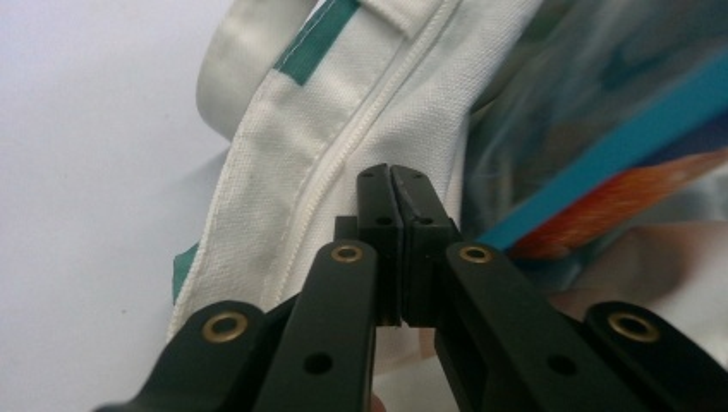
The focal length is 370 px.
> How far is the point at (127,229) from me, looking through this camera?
15.7 centimetres
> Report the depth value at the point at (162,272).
15.2 centimetres
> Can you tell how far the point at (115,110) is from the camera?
18.0 centimetres
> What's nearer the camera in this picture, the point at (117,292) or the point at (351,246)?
The point at (351,246)
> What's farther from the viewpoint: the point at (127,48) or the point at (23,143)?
The point at (127,48)
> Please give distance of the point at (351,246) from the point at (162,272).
11.1 centimetres
